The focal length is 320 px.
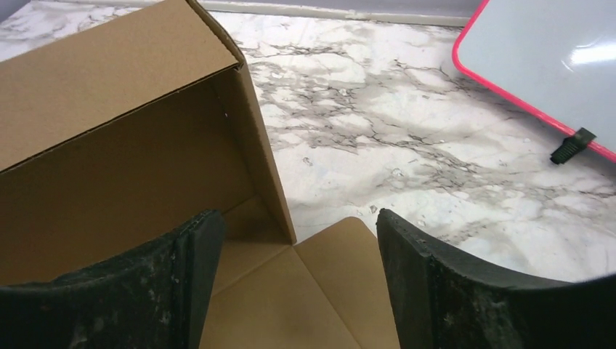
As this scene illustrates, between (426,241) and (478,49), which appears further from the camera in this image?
(478,49)

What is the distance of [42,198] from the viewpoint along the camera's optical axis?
169 mm

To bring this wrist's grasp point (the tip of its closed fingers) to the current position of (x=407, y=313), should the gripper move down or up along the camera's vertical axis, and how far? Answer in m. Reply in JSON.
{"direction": "down", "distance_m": 0.026}

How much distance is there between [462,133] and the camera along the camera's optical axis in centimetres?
31.2

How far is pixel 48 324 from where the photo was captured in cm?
5.2

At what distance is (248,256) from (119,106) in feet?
0.595

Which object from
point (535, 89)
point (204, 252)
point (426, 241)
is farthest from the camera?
point (535, 89)

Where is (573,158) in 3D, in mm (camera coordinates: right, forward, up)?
(242, 286, 17)

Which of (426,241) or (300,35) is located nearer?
(426,241)

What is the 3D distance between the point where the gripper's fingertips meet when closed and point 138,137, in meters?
0.105

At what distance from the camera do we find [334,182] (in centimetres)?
29.3

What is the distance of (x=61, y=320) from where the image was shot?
0.054 meters

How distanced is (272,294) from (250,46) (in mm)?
326

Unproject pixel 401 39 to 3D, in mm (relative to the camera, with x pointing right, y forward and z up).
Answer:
(118, 404, 176)

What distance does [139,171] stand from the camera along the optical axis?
19.7 centimetres

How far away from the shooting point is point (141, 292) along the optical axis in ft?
0.258

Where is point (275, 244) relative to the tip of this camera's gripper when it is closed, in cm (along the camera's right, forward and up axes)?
(-2.3, 11.4, -3.8)

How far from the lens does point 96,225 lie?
206 millimetres

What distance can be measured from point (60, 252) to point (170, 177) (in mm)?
83

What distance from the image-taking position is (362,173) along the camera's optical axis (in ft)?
0.971

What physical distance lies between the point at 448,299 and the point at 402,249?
0.035 m

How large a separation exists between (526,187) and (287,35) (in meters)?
0.336

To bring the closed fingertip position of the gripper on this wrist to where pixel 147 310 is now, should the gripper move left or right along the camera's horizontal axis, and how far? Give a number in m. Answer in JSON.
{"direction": "left", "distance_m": 0.037}

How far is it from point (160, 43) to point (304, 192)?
19.0cm

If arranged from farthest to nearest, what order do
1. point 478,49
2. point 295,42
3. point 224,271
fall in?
point 295,42, point 478,49, point 224,271

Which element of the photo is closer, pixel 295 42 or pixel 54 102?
pixel 54 102

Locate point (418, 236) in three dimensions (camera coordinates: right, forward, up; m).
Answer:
(0.036, 0.105, -0.020)
